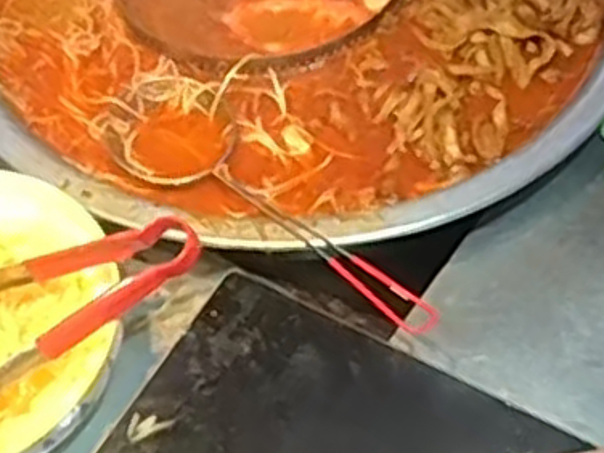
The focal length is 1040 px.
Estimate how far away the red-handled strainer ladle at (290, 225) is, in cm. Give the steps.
Edges: (108, 125), (438, 313)
Actual span ≈ 26.5 cm
Span in the image = √((438 − 108)² + (313 − 125)²) = 380 px
Distance = focal length × actual span ÷ span in the image = 1040 × 26.5 ÷ 380 = 72.5 cm
